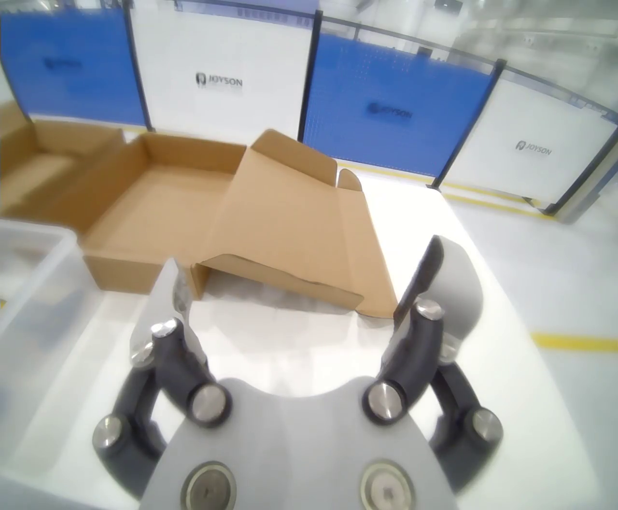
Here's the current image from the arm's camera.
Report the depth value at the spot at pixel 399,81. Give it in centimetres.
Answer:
around 187.1 centimetres
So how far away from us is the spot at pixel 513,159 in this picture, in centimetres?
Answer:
around 229.9 centimetres
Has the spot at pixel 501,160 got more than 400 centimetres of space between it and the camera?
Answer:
no
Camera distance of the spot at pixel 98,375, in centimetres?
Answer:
around 21.7 centimetres
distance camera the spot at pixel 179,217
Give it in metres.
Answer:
around 0.387 metres
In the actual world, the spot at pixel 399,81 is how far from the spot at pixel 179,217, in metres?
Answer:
around 2.232 metres
